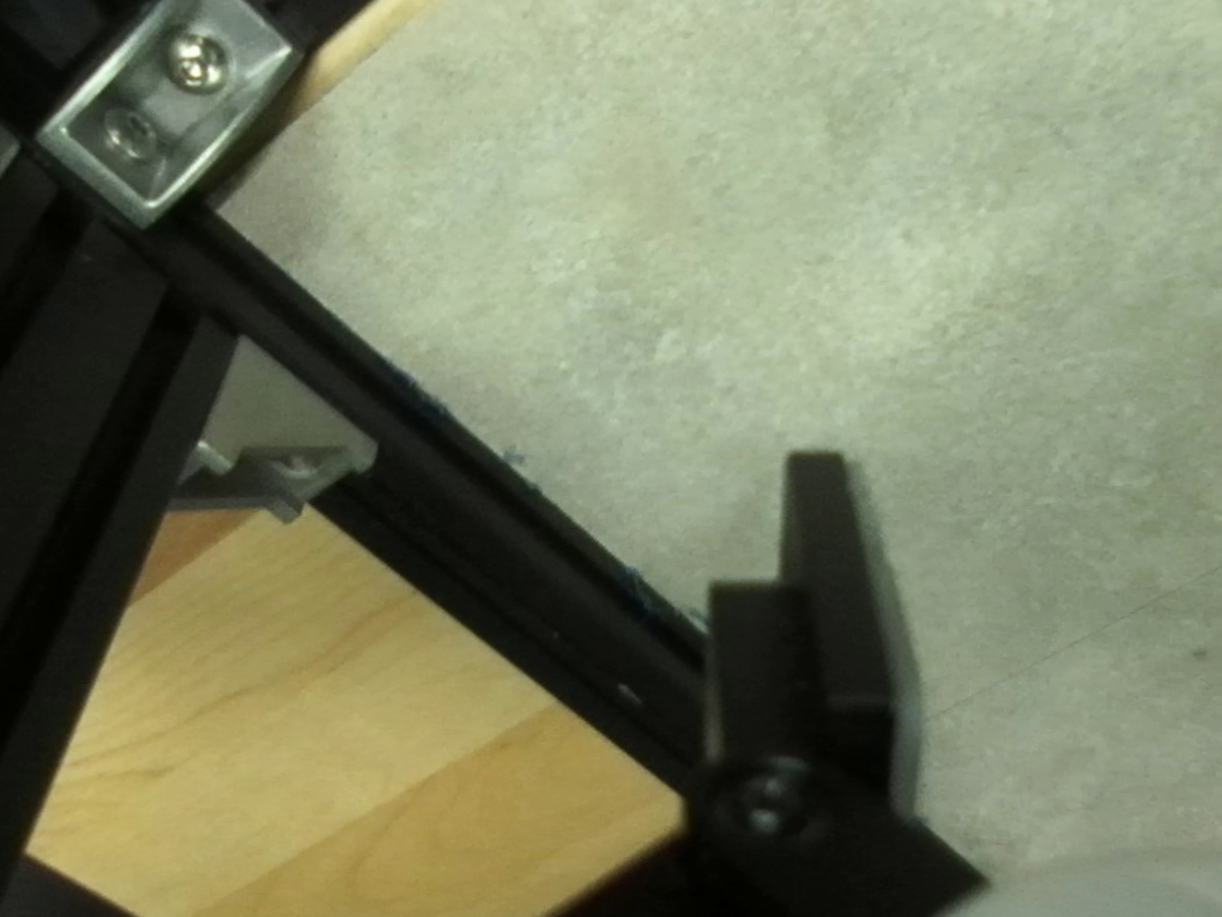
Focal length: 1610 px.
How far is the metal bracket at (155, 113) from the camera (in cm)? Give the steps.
True size ~ 3.4 cm
Edges: (90, 184), (256, 6)
Size in pixels = sqrt((256 - 90)**2 + (184 - 6)**2) = 243 px
Depth = focal length * true size / size in pixels = 1610 * 3.4 / 243 = 22.5 cm
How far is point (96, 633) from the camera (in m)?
0.188
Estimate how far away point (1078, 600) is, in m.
0.300
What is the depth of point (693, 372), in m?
0.268
